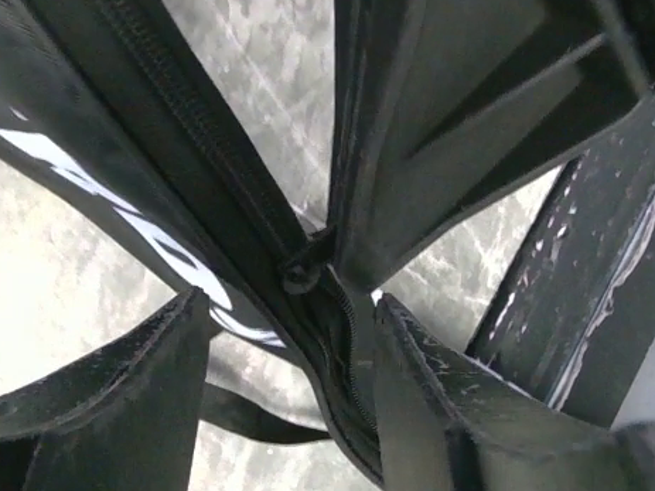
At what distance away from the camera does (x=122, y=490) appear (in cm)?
8.1

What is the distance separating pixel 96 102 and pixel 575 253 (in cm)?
34.1

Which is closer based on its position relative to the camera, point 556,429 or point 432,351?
point 556,429

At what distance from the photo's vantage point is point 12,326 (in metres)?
0.290

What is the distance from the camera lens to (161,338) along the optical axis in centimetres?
10.6

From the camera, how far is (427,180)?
140 millimetres

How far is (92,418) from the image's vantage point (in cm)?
7.2

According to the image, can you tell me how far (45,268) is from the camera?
29.2 centimetres

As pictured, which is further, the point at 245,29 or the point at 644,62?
the point at 245,29

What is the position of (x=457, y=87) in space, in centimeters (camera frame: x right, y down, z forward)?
(2.7, -3.3, 12.8)

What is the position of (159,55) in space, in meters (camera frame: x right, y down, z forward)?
(-0.033, -0.037, 0.118)

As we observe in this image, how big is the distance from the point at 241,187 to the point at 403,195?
0.037 meters

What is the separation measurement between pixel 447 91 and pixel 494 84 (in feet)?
0.034

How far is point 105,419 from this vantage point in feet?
0.245

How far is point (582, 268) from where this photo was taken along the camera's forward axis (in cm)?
39.3

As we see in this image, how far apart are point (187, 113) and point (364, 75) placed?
0.123 feet

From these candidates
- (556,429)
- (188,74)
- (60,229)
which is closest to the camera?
(556,429)

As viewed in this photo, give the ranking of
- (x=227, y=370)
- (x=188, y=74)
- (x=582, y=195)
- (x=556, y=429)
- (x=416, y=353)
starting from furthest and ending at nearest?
1. (x=582, y=195)
2. (x=227, y=370)
3. (x=188, y=74)
4. (x=416, y=353)
5. (x=556, y=429)

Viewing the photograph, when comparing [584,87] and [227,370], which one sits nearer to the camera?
[584,87]

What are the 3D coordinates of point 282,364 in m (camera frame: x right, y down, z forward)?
(-0.025, 0.065, 0.337)

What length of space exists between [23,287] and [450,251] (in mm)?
231

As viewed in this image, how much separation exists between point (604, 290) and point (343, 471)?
0.203 metres

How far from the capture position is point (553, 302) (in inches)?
15.33
